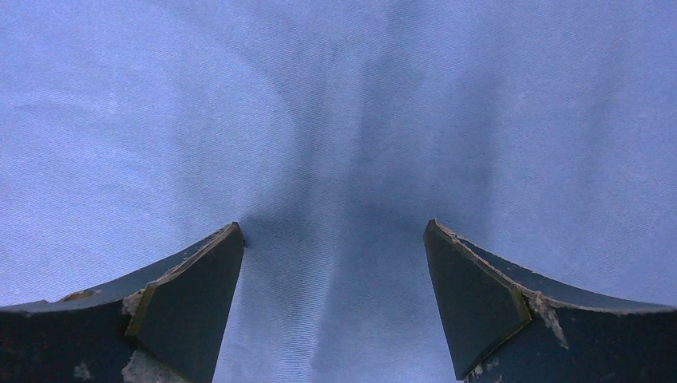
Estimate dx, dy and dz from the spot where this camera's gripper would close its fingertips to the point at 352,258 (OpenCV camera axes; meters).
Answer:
(0.009, 0.013, 0.007)

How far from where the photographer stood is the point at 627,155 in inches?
6.13

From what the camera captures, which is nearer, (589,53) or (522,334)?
(522,334)

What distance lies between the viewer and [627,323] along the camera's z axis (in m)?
0.046

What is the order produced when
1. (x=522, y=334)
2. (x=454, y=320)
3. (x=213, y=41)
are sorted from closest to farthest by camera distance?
(x=522, y=334), (x=454, y=320), (x=213, y=41)

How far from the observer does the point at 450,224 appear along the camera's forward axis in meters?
0.156

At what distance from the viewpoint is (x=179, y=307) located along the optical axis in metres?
0.089

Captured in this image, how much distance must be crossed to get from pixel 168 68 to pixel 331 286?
0.398 ft

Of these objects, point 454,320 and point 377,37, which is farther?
point 377,37

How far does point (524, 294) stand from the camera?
7.4cm

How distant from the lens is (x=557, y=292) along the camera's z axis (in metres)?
0.075

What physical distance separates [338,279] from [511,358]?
0.290 ft

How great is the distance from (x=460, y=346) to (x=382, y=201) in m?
0.067

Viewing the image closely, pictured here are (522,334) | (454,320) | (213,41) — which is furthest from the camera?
(213,41)

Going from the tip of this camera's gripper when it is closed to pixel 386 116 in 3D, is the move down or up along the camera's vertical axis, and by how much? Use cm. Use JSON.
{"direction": "up", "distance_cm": 5.1}

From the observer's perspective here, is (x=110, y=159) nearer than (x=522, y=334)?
No

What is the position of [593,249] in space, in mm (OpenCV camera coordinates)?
(118, 26, 158)

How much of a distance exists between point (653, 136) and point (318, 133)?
152mm

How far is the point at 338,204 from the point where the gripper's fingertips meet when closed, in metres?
0.013

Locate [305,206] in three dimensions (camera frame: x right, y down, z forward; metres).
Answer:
(-0.014, 0.006, 0.155)

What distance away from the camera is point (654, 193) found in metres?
0.157

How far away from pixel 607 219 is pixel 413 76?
0.111 meters

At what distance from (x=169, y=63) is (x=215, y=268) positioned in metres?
0.096

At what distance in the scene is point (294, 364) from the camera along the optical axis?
0.518 ft

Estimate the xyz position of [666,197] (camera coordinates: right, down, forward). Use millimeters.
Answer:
(151, 2, 157)

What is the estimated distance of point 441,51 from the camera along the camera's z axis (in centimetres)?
15.2

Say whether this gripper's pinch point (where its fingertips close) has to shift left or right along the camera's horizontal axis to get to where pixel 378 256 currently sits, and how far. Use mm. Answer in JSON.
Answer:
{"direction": "right", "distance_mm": 21}
